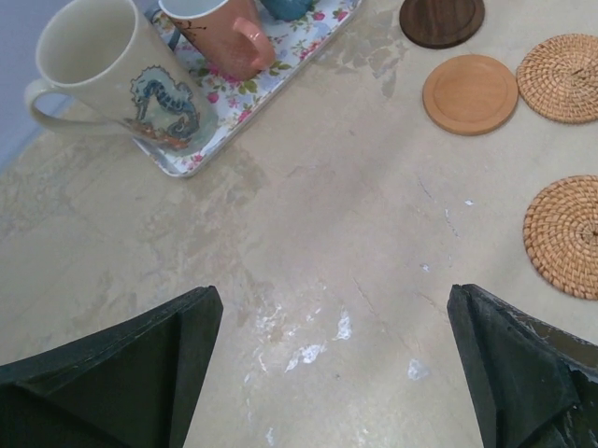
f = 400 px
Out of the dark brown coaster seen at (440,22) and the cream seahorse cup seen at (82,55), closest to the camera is the cream seahorse cup.
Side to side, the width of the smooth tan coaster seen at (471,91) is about 3 in.
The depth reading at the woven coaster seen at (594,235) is 13 in.
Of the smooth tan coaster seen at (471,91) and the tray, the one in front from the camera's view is the smooth tan coaster.
